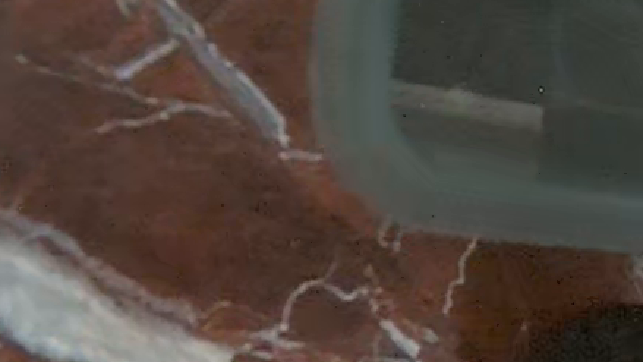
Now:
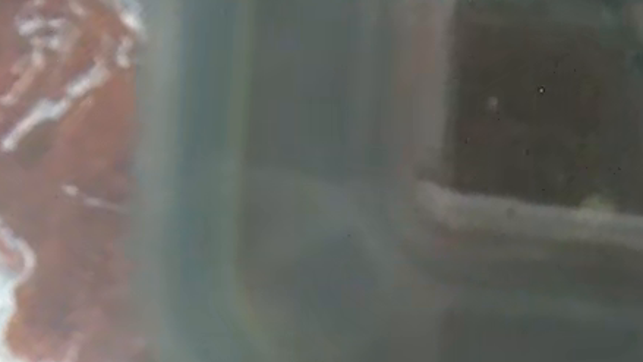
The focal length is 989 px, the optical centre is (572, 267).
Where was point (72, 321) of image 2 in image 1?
[19, 173]
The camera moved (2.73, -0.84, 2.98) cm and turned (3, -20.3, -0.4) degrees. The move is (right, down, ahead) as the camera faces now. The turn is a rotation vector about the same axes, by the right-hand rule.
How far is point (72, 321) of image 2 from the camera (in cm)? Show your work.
In image 1: (19, 173)
Lens distortion: small
Without the rotation = (19, 173) rotated by (-3, 20.3, 0.4) degrees = (418, 231)
Shift in x = 418 - 72 = 346 px
Pixels from centre = 418 - 572 = -154 px
Depth = (focal length · move right - pixels from centre · move ahead) / shift = (989 · 2.73 - (-154) · 2.98) / 346 = (2699.97 - (-458.92)) / 346 = 3158.89 / 346 = 9.1 cm
